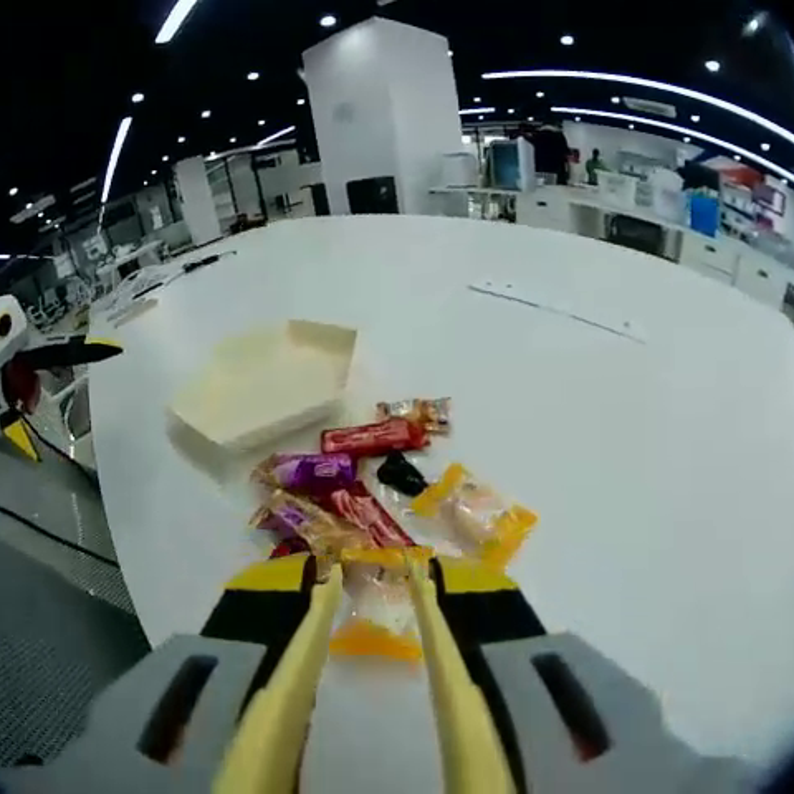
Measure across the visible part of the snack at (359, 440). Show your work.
True span ≈ 8.2 cm
Edge pixels: (321, 446), (424, 431)
Span in pixels = √((424 − 321)² + (446 − 431)²) = 104 px
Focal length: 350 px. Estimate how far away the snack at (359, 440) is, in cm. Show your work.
Depth = focal length × true span ÷ span in pixels = 350 × 8.2 ÷ 104 = 27.6 cm
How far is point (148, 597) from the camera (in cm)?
18.6
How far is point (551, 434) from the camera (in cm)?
26.4
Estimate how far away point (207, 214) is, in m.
5.016
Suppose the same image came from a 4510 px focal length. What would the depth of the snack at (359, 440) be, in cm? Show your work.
Depth = focal length × true span ÷ span in pixels = 4510 × 8.2 ÷ 104 = 355.6 cm
